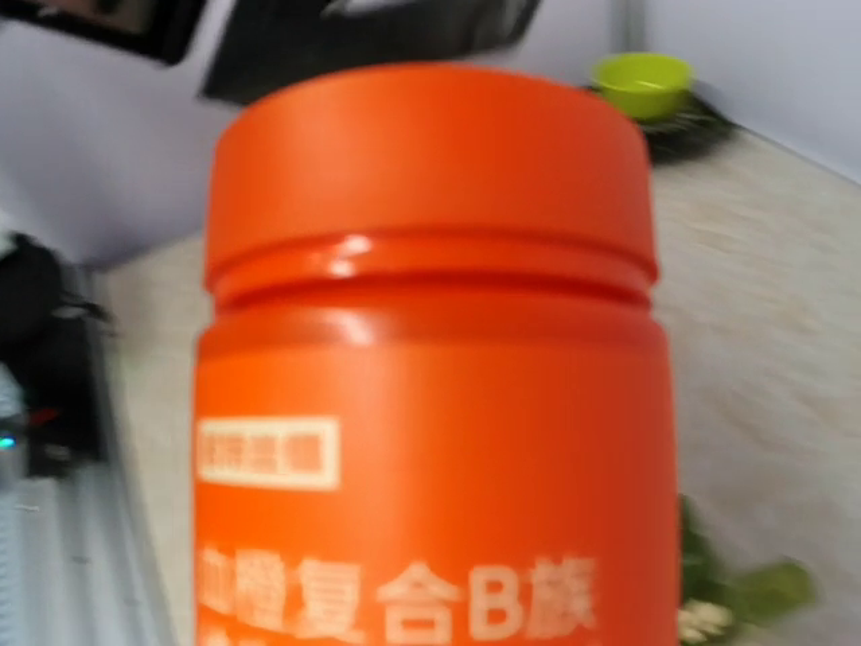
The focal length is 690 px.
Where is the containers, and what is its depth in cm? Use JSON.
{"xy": [592, 485], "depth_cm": 5.1}
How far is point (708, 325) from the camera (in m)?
0.50
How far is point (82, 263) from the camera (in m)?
0.71
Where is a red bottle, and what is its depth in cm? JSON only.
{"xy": [431, 378], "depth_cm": 4.9}
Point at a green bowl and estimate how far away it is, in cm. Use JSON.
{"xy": [643, 81], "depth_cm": 77.8}
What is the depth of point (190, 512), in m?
0.44
